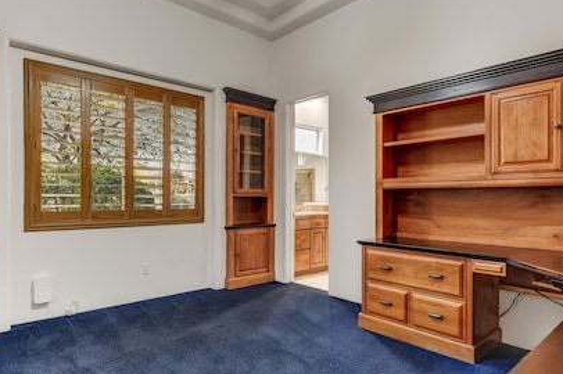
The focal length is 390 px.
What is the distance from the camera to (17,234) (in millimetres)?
3234

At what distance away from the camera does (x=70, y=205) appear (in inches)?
138

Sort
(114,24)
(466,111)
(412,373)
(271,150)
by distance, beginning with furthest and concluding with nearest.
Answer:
(271,150) > (114,24) > (466,111) > (412,373)

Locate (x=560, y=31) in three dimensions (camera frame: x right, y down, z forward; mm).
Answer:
(1976, -1105, 2787)

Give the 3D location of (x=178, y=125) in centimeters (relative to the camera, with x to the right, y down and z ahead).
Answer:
(-116, -69, 429)

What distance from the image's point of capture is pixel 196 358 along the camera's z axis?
2.66 meters

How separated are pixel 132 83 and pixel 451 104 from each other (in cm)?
302

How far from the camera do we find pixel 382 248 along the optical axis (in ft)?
10.4

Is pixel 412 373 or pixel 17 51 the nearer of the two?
pixel 412 373

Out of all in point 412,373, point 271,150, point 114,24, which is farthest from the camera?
point 271,150

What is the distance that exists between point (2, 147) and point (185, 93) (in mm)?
1887

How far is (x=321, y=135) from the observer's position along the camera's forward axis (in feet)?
21.9

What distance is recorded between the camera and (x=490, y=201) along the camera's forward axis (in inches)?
120

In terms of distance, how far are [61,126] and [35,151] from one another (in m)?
0.32

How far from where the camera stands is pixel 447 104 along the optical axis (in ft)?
10.3

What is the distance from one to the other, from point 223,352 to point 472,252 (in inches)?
73.1

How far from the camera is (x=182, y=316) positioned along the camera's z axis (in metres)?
3.53

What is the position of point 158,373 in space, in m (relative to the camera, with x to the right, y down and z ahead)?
(-0.79, 1.19, 2.44)

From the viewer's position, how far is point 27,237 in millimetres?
3280

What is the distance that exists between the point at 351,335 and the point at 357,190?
1516mm

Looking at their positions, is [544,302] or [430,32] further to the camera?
[430,32]

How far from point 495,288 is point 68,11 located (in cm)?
429
